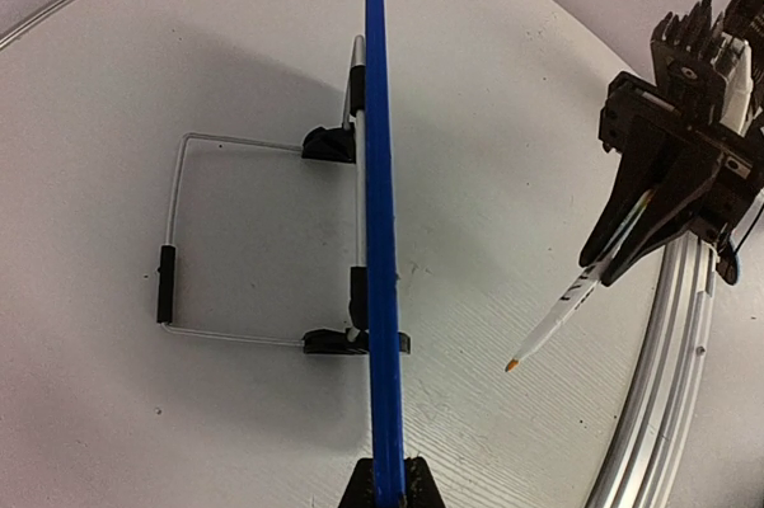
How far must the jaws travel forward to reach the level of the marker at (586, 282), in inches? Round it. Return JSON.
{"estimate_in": 4}
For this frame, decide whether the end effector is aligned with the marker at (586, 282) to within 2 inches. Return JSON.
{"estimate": false}
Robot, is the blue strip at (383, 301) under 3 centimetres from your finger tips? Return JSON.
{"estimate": false}
